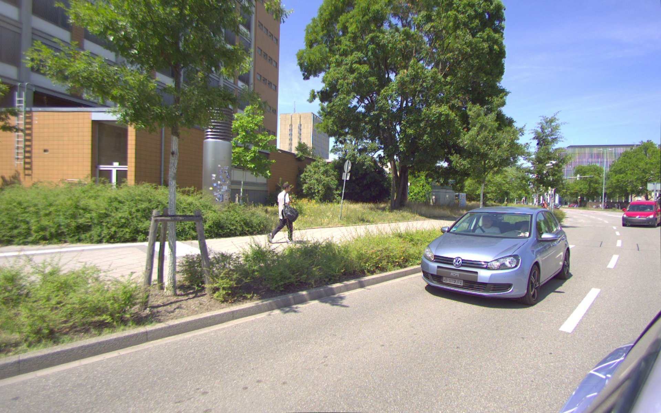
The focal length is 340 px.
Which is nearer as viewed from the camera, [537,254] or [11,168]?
[537,254]

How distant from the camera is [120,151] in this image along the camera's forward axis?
18.4 m

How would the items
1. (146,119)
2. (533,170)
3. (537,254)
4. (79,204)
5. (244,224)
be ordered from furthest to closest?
(533,170) → (244,224) → (79,204) → (537,254) → (146,119)

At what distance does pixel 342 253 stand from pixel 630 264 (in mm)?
7670

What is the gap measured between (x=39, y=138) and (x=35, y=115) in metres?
1.14

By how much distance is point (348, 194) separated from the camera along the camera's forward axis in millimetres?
36089

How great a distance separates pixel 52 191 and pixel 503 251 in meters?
11.0

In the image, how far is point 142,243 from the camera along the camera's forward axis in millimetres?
8841

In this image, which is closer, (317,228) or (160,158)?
(317,228)

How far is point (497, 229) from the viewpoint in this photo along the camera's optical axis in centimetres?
700

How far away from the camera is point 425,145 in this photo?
22.1m

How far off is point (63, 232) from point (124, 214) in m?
1.43

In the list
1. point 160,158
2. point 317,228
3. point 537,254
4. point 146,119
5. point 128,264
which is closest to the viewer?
point 146,119

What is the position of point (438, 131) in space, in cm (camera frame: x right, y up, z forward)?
(753, 453, 2285)

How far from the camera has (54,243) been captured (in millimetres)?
8321

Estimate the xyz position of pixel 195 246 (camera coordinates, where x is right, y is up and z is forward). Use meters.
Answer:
(-3.35, -1.10, 8.77)

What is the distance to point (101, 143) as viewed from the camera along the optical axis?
1725 cm

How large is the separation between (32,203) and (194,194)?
4.03m

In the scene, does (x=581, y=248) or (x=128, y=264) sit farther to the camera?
(x=581, y=248)

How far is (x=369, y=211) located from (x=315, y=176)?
10441 mm

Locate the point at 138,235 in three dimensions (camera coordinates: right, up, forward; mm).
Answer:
(-4975, -834, 9080)

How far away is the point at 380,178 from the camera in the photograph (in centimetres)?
3513

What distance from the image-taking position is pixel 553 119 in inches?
835
